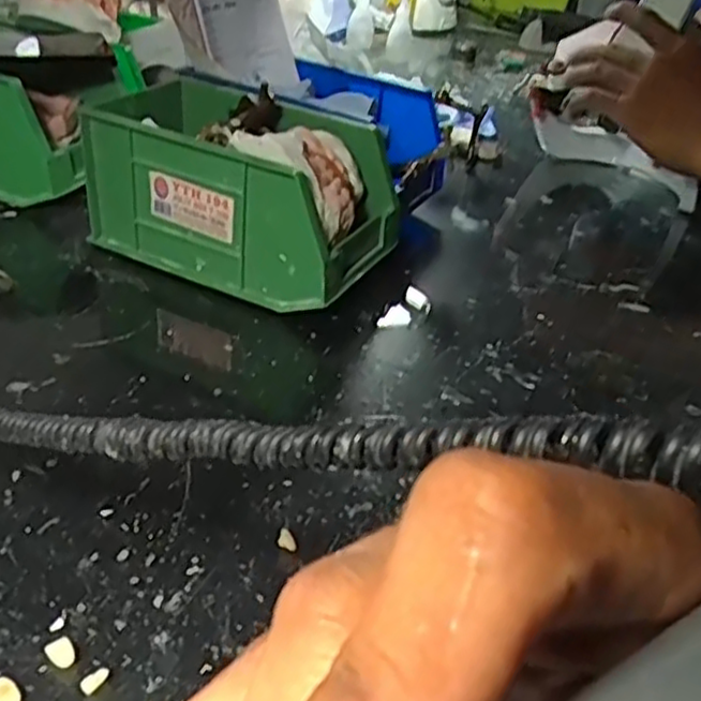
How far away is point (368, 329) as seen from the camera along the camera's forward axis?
0.42 meters

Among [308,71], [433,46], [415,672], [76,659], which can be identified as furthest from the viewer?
[433,46]

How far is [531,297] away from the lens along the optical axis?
0.47 m

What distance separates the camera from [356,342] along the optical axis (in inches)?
16.32

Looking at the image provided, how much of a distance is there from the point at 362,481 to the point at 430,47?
97.7cm

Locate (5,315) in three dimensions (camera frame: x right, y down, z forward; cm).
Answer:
(-18.5, -1.9, 40.3)

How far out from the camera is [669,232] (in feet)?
1.90

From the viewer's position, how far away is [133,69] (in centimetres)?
53.9

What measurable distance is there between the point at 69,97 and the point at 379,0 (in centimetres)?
71.0

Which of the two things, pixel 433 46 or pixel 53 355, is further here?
pixel 433 46

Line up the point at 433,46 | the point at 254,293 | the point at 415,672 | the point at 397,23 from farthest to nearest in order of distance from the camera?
the point at 433,46 > the point at 397,23 > the point at 254,293 > the point at 415,672

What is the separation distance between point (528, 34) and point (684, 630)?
4.031ft

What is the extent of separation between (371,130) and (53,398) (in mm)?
238

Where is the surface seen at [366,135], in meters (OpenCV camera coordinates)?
(0.009, -0.129, 0.452)

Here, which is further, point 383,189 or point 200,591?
point 383,189

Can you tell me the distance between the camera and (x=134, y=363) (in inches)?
14.69

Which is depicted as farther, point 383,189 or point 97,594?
point 383,189

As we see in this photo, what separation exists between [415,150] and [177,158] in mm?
205

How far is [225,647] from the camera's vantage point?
254mm

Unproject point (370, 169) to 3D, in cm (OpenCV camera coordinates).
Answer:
(1.2, -11.0, 45.8)

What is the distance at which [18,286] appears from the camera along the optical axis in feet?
1.40

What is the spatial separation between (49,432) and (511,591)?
0.18 meters

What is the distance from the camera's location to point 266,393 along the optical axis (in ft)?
1.21
